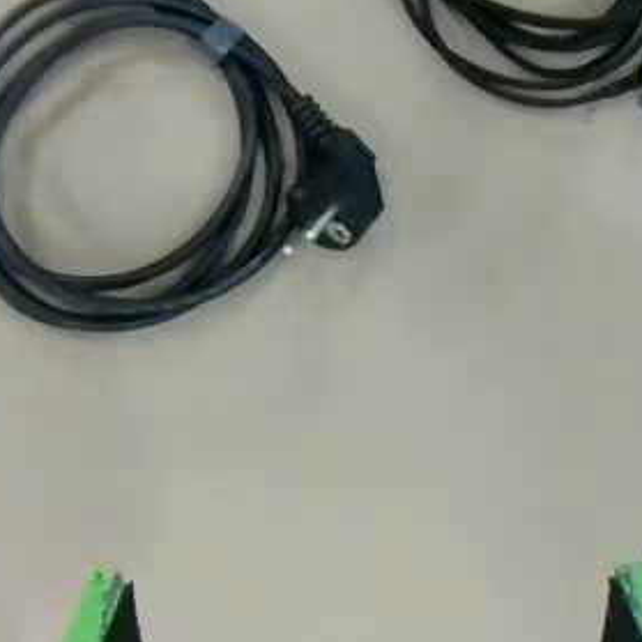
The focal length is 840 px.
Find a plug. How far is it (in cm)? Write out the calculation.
Location: (337, 203)
Edges: (333, 249), (338, 127)
Size in pixels = sqrt((338 - 333)**2 + (249 - 127)**2) = 122 px
Physical size ~ 5.1 cm
Distance from the camera = focal length * physical size / size in pixels = 840 * 5.1 / 122 = 35.1 cm
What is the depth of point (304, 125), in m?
0.339
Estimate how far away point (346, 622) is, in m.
0.363
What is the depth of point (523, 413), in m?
0.379
